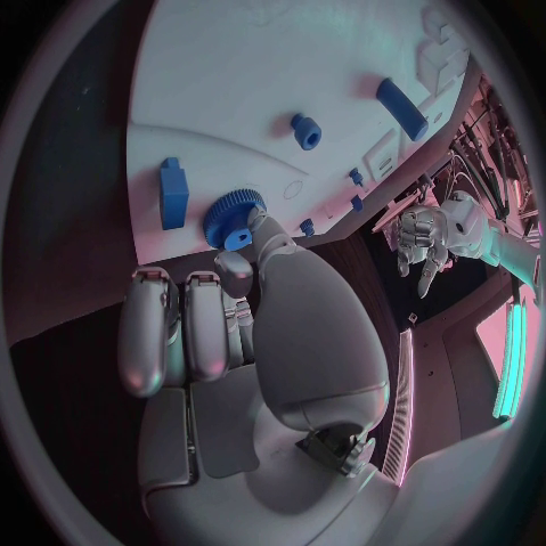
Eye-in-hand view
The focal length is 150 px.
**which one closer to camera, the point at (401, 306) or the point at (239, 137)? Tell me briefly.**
Going with the point at (239, 137).

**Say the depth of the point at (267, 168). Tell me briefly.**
Somewhere near 0.107 m.

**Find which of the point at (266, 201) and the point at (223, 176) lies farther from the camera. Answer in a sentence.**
The point at (266, 201) is the farther one.

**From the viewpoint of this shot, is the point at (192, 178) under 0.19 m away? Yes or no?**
yes

